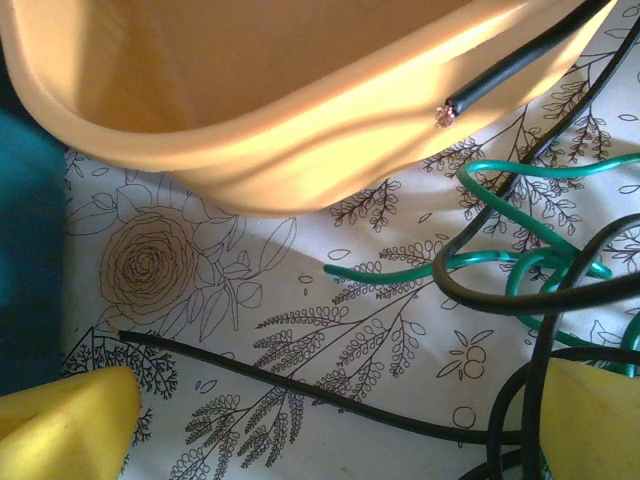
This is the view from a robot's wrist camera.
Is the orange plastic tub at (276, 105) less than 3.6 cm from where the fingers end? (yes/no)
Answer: No
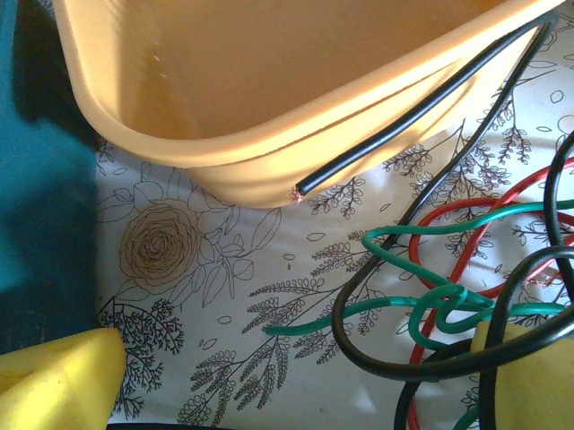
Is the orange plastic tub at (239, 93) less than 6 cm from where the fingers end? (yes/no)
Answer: No
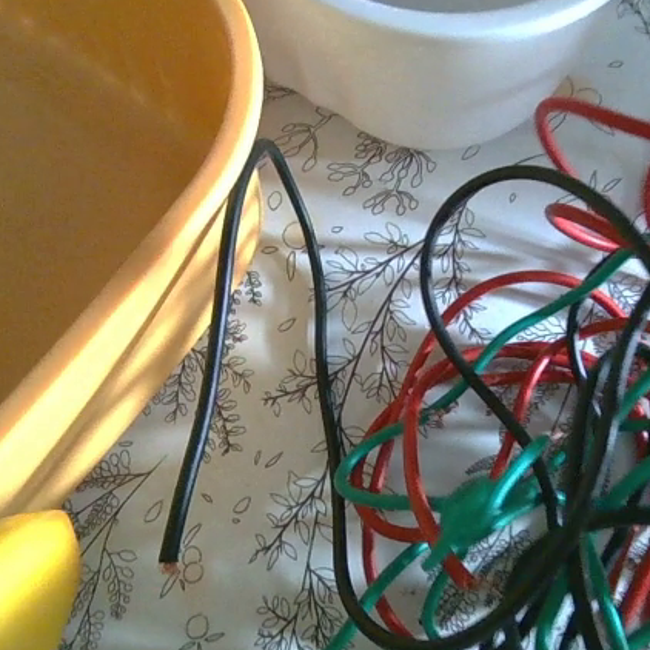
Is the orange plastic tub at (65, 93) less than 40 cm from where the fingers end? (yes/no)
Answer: Yes
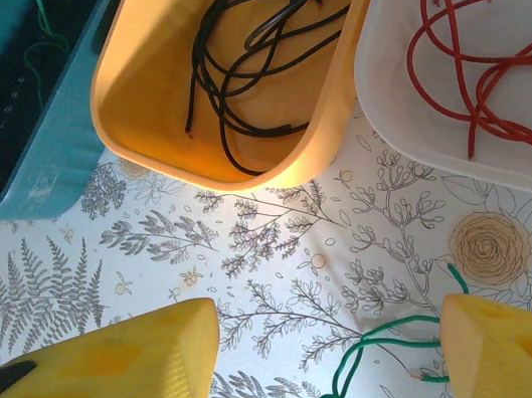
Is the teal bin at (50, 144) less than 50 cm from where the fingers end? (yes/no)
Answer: Yes
